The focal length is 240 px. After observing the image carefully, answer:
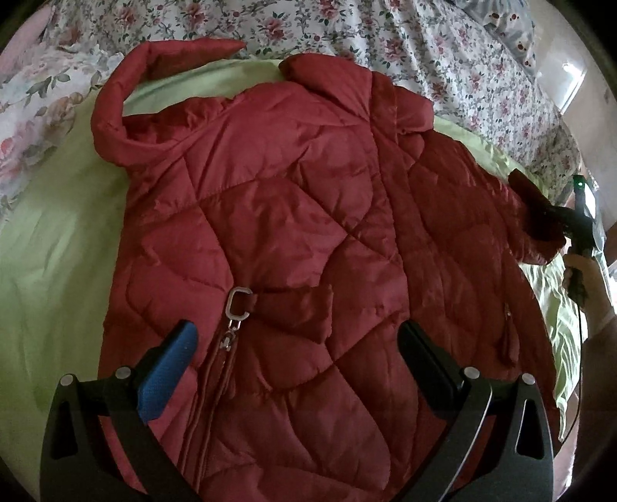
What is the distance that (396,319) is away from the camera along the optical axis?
17.4 cm

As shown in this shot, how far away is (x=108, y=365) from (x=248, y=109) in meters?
0.219

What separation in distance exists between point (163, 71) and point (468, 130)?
643 millimetres

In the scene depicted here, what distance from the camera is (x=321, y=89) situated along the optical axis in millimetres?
254

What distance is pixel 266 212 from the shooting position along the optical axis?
0.558 ft

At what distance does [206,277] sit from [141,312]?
0.050m

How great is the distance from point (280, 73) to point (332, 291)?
13.39 inches

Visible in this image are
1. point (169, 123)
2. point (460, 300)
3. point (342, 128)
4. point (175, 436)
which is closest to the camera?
point (175, 436)

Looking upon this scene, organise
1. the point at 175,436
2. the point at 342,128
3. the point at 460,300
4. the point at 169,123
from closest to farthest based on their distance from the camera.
the point at 175,436, the point at 169,123, the point at 460,300, the point at 342,128

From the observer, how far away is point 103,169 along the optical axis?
19.7 cm

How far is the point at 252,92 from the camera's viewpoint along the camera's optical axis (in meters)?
0.191

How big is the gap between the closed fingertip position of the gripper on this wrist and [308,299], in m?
0.026

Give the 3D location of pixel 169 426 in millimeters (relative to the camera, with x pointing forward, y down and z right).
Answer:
(102, 109, -79)

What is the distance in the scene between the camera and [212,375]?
0.422ft

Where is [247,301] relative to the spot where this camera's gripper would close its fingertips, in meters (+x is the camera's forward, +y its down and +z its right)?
(0.022, -0.002, -0.032)

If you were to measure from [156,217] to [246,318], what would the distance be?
93 mm

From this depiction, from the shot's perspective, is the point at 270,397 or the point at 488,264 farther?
the point at 488,264

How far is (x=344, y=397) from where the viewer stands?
135mm

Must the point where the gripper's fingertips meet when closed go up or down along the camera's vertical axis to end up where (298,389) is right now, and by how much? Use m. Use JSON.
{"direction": "down", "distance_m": 0.052}

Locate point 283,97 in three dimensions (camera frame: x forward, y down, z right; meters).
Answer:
(0.203, -0.156, -0.014)

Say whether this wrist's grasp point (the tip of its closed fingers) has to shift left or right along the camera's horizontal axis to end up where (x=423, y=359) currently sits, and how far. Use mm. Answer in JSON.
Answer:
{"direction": "right", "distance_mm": 51}

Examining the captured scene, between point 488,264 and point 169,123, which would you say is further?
point 488,264

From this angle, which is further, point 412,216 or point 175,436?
point 412,216

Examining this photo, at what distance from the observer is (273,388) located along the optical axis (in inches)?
5.15

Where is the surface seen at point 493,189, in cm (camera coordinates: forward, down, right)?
(26.8, -9.8, 30.7)

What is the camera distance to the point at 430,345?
81mm

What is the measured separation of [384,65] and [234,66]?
276mm
